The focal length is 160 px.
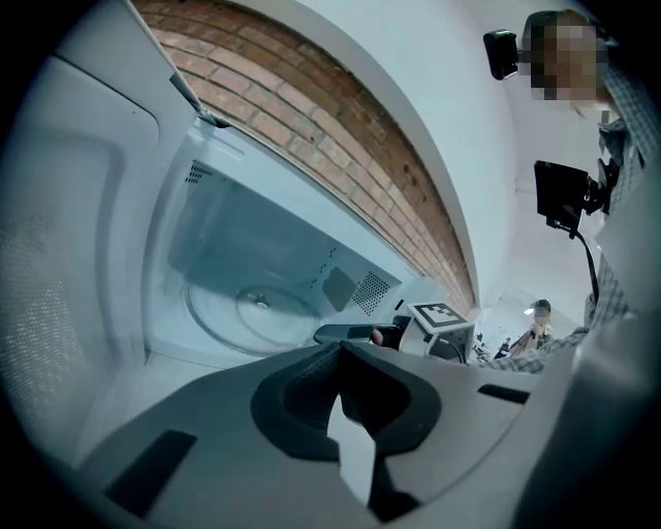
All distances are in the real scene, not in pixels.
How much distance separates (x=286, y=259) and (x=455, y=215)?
834 millimetres

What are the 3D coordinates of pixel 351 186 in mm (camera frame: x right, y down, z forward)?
(53, -242, 469)

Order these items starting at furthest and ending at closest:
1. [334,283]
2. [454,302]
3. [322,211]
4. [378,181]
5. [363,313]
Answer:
1. [454,302]
2. [378,181]
3. [334,283]
4. [363,313]
5. [322,211]

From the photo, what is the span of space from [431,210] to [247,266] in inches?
32.23

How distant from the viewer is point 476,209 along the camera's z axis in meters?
0.67

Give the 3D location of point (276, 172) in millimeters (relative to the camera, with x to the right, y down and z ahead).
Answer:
(-42, -64, 98)

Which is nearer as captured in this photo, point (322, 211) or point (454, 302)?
point (322, 211)

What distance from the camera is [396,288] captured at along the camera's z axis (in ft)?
0.79

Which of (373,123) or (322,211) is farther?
(373,123)

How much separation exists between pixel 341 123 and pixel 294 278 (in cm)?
47.4

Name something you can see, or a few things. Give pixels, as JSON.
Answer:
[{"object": "person", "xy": [536, 320]}, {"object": "round glass turntable plate", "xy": [254, 309]}]

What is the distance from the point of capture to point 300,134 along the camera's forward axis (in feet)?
1.13

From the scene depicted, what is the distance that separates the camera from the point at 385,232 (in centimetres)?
61.0

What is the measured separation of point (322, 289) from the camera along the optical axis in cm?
39.4

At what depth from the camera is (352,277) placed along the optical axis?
33.5 centimetres

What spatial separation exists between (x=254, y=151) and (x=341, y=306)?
0.30m

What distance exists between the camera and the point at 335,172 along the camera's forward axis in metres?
0.43

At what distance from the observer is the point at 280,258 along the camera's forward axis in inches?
14.73
